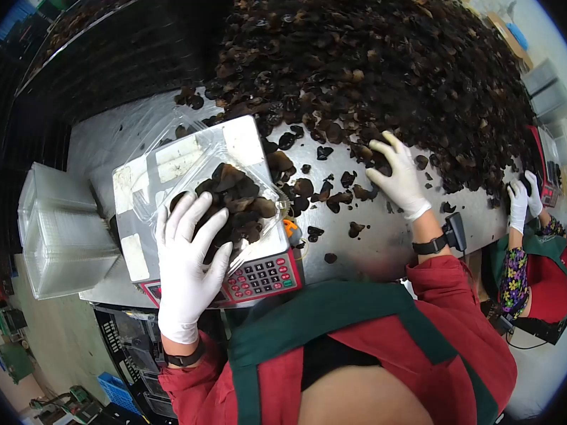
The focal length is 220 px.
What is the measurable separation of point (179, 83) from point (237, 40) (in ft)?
0.58

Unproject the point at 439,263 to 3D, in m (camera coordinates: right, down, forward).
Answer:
(0.274, 0.090, 0.303)

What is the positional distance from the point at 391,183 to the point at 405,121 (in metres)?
0.17

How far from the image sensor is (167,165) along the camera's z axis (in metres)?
0.31

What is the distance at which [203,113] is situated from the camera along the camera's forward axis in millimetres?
433

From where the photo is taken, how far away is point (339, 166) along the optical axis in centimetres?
42.3

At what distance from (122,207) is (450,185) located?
0.69 m

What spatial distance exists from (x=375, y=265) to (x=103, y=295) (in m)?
0.70

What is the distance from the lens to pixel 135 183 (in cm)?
31.6

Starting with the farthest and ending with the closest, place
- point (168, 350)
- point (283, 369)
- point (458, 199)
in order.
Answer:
point (458, 199)
point (168, 350)
point (283, 369)

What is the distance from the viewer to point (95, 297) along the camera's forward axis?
42.5 centimetres

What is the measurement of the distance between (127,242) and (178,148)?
192 millimetres

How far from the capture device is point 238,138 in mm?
317

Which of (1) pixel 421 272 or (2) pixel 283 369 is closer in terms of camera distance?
(2) pixel 283 369

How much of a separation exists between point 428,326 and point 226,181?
309 mm

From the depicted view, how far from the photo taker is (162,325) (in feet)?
0.75

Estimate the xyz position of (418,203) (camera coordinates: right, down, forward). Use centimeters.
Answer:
(23.9, -1.5, 33.4)

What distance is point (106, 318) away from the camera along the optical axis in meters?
0.47

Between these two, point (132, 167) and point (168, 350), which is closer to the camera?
point (168, 350)

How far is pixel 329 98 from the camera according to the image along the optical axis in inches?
16.36

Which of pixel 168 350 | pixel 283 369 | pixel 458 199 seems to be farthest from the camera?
pixel 458 199

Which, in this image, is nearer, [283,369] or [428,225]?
[283,369]

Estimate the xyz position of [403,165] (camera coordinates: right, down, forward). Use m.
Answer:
(0.220, -0.086, 0.350)
